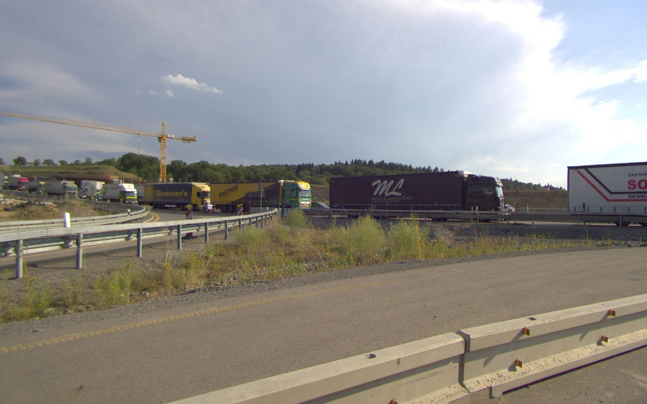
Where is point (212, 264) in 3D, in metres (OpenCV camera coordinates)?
(-3.45, 1.87, 11.10)

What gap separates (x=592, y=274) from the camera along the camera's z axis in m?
7.25

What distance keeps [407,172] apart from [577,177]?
41.6 feet

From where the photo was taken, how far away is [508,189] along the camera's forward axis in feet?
163

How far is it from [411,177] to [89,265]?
26.7 meters

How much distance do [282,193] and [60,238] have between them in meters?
32.7

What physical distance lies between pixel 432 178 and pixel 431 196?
4.83ft

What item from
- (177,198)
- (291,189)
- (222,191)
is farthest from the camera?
(177,198)

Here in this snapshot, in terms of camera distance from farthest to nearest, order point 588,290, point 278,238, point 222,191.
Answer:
point 222,191 → point 278,238 → point 588,290

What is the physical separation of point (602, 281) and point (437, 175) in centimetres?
2396

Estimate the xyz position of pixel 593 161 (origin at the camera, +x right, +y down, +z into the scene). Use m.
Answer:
(18.26, -2.62, 23.53)

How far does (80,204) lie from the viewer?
156 feet

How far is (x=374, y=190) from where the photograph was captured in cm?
3378

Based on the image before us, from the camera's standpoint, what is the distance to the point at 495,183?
27.6m

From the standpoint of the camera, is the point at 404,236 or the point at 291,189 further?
the point at 291,189

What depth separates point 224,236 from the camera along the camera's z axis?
16.8 m

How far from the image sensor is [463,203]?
2865 cm

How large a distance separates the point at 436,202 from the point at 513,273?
23.5m

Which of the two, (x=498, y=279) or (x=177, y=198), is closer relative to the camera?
(x=498, y=279)

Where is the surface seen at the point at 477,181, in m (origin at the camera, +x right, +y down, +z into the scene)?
(12.40, -1.59, 28.21)

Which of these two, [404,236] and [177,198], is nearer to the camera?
[404,236]

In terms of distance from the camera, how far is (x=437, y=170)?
2983 cm

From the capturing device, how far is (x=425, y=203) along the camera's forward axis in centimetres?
3038
